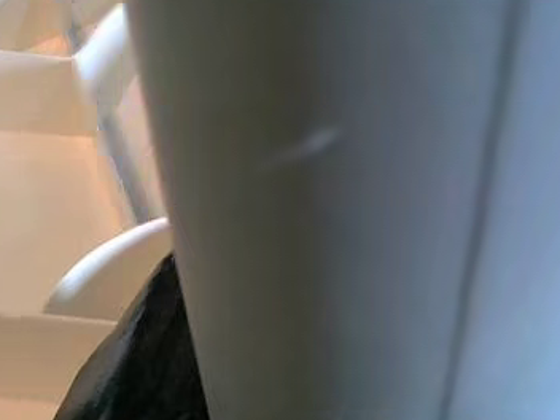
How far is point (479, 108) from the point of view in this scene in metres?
0.04

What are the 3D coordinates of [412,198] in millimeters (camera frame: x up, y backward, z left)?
(1, -50, -10)

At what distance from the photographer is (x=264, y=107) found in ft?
0.16

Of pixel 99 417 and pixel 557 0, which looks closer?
pixel 557 0

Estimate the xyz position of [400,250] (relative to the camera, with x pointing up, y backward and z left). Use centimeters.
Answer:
(-0.3, -5.2, -1.0)

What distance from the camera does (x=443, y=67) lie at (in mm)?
44

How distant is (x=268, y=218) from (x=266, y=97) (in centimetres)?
1.1

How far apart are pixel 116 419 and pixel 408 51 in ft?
0.14

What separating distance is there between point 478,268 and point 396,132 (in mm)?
14

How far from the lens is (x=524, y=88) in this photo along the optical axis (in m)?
0.04

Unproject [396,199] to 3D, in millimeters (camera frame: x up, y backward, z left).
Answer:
(1, -50, -9)

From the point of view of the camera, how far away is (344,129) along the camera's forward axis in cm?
4.8

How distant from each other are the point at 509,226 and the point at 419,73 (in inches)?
0.60

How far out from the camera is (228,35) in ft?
0.16

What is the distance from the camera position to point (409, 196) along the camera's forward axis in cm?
5.0

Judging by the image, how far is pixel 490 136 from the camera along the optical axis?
0.153 feet

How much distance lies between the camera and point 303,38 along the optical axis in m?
0.04
